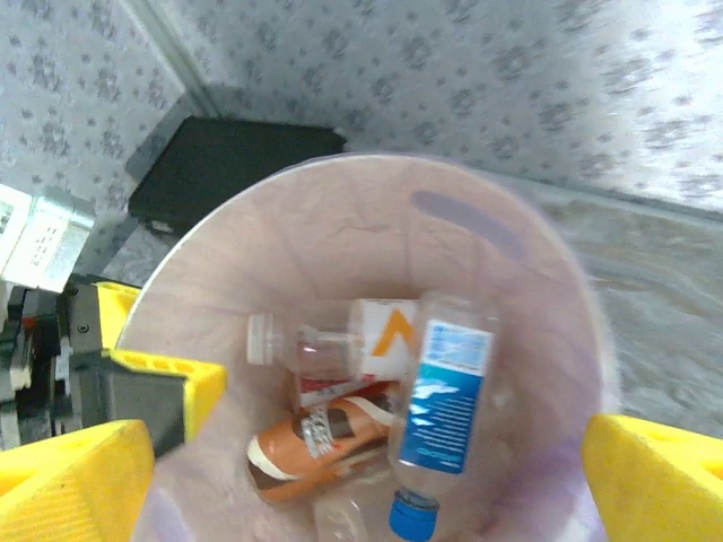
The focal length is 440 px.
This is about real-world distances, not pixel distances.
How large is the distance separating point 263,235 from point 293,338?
8.3 centimetres

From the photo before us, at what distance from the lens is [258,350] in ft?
1.10

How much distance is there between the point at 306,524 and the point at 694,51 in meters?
0.53

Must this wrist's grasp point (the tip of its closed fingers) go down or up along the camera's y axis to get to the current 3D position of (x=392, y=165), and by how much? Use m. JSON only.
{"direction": "up", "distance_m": 0.101}

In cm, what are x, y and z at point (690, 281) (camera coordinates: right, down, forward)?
(36.9, 1.1, 49.2)

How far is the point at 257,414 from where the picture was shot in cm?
37.1

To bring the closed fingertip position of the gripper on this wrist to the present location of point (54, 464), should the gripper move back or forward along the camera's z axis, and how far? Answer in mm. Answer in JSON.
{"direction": "back", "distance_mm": 23}

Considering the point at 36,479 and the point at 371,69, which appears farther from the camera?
the point at 371,69

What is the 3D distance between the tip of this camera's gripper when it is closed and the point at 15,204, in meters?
0.19

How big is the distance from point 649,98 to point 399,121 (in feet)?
1.03

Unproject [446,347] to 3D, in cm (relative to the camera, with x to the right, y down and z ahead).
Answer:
(5.3, 4.8, 28.1)

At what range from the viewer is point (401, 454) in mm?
273

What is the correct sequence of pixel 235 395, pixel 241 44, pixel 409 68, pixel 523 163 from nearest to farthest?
pixel 235 395
pixel 409 68
pixel 523 163
pixel 241 44

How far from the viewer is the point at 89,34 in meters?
0.62

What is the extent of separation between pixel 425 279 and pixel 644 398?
0.28m

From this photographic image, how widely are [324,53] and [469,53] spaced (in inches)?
8.12

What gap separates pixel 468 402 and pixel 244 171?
19.46 inches

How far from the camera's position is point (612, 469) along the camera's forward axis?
84 mm

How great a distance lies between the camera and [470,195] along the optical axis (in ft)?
0.87

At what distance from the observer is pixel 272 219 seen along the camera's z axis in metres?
0.31

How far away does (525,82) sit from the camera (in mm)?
502

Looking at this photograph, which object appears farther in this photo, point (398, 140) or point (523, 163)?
point (398, 140)

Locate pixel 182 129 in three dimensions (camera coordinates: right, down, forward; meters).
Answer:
(-0.298, -0.235, 0.723)

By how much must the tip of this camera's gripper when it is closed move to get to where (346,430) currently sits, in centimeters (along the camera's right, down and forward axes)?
(-1.4, 8.4, 23.8)

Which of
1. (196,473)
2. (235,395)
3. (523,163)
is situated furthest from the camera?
(523,163)

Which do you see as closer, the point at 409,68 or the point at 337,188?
the point at 337,188

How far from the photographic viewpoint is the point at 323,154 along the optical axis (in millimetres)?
612
